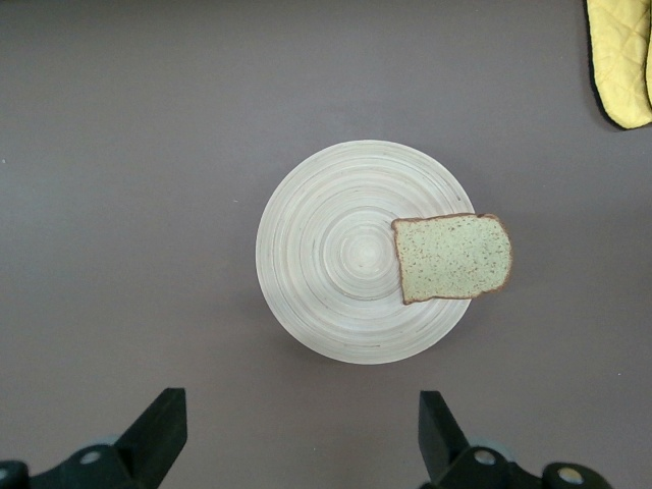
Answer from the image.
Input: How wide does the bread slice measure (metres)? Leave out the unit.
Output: 0.14
